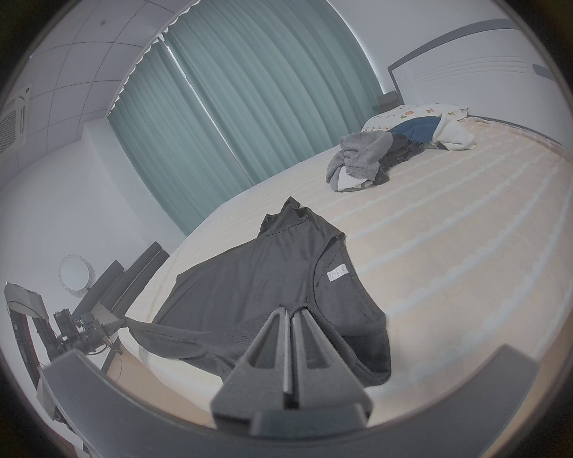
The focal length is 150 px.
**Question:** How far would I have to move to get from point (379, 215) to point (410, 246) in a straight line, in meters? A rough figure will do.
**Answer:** Approximately 0.10 m.

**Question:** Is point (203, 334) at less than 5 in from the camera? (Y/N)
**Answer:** N.

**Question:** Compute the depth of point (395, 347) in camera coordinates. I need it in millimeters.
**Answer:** Approximately 113 mm.

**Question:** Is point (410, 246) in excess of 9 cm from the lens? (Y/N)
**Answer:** Y.

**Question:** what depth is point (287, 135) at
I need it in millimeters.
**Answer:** Approximately 1427 mm.

